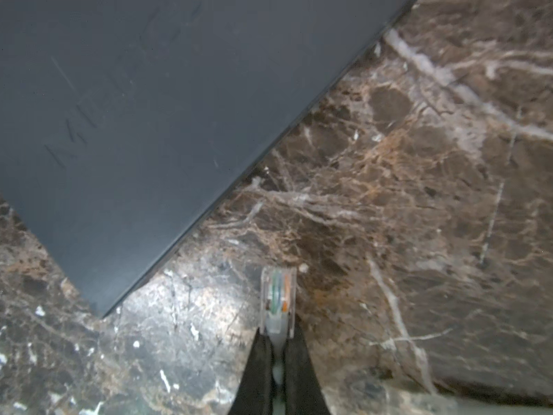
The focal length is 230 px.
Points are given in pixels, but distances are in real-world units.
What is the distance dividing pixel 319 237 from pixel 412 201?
4.0cm

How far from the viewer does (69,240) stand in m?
0.087

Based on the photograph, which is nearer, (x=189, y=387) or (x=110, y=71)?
(x=110, y=71)

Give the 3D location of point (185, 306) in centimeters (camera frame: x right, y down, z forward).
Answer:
(-4.1, 4.2, 10.6)

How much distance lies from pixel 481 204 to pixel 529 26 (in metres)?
0.064

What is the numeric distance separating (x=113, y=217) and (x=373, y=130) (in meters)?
0.104

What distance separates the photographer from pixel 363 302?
0.097 m

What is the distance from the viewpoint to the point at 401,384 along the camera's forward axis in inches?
3.83

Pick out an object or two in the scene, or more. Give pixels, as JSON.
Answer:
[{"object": "plug", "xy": [278, 297]}]

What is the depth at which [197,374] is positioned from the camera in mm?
107

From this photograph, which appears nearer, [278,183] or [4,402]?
[278,183]

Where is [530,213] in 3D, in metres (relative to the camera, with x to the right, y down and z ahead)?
(0.099, 0.002, 0.088)

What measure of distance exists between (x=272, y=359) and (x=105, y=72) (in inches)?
4.32

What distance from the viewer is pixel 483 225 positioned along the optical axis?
91 mm

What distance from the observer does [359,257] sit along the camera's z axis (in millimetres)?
97

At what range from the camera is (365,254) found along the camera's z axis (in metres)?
0.096

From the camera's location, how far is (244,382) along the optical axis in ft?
0.217
